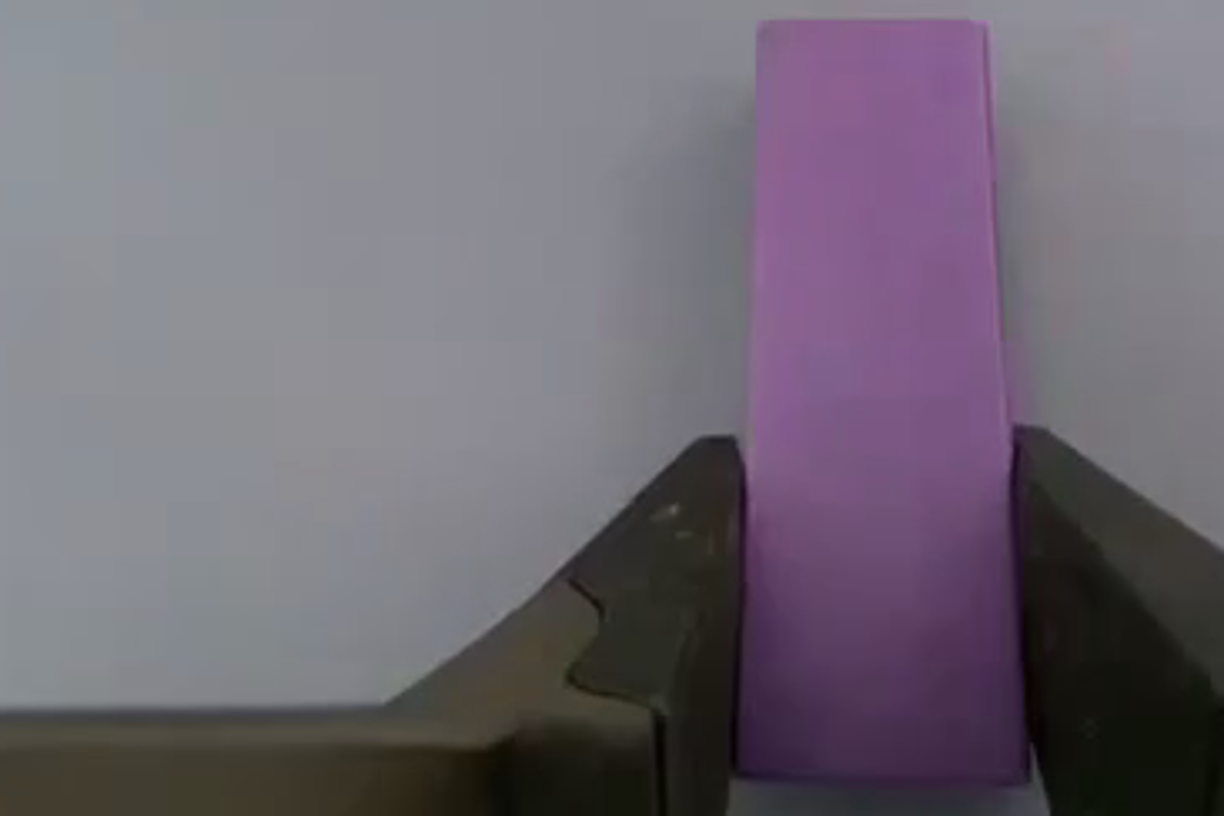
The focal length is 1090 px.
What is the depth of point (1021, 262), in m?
0.128
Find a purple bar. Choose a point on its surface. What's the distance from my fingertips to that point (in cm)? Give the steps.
Where the fingertips would meet: pixel (865, 501), depth ≈ 11.0 cm
Purple bar: pixel (874, 336), depth ≈ 10.3 cm
Ahead = object depth - fingertip depth = 10.3 - 11.0 = -0.7 cm
Right of the fingertips ≈ 0.0 cm
Down from the fingertips ≈ -1.7 cm
Total distance = sqrt(ahead^2 + right^2 + down^2) = sqrt((-0.7)^2 + 0.0^2 + (-1.7)^2) = 1.8 cm
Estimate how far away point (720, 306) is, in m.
0.127
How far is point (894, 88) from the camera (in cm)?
11.3
